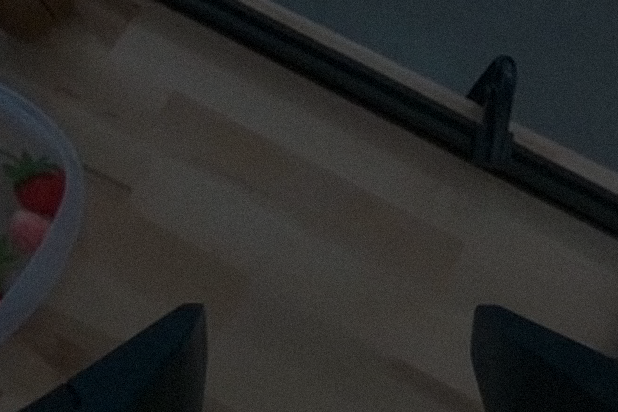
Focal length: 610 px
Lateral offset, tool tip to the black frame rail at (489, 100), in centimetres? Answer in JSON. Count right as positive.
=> {"right_cm": 11.3}
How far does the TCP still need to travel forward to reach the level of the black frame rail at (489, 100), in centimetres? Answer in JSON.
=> {"answer_cm": 30.6}
